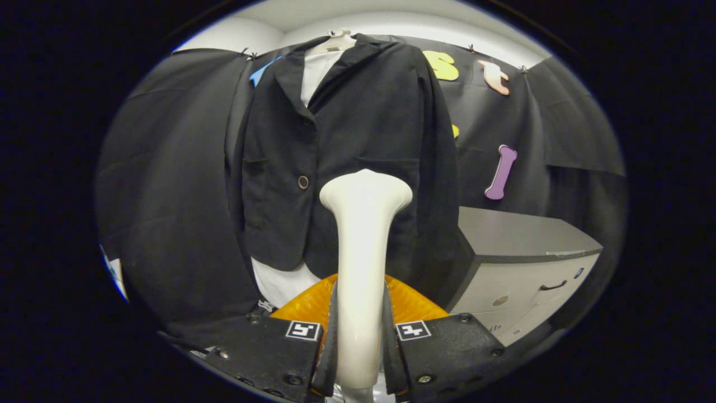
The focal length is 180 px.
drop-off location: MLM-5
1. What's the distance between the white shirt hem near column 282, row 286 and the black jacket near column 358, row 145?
approx 0.349 m
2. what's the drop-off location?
MLM-5
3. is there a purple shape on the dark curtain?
yes, there is
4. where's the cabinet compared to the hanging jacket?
the cabinet is to the right of the jacket.
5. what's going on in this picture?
a gripper holds a smooth white object with a flared top in front of a black jacket hanging over a white shirt, with dark curtains and a grey and white cabinet behind.
